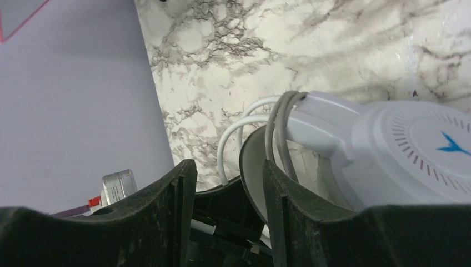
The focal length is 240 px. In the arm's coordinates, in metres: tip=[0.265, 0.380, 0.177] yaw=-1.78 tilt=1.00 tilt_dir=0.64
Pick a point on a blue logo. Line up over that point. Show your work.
Blue logo: at (453, 144)
Where the gripper would land: (349, 124)
Gap right in the picture ≈ 0.091 m
Gap up in the picture ≈ 0.018 m, ignoring height (the point only appears below the landing spot because of the viewpoint)
Picture right, in the arm's axes = (cos(yaw), sin(yaw)) = (cos(-1.78), sin(-1.78)) = (-0.208, -0.978)
Picture up, in the arm's axes = (-sin(yaw), cos(yaw)) = (0.978, -0.208)
Move = gap right * picture right + gap up * picture up = 0.091 * (-0.208, -0.978) + 0.018 * (0.978, -0.208) = (-0.001, -0.093) m
Target = tip + move = (0.265, 0.380) + (-0.001, -0.093) = (0.264, 0.287) m
Length of the move = sqrt((-0.001)^2 + (-0.093)^2) = 0.093 m
Lined up before the move (within 0.02 m)? 0.093 >= 0.02, so no
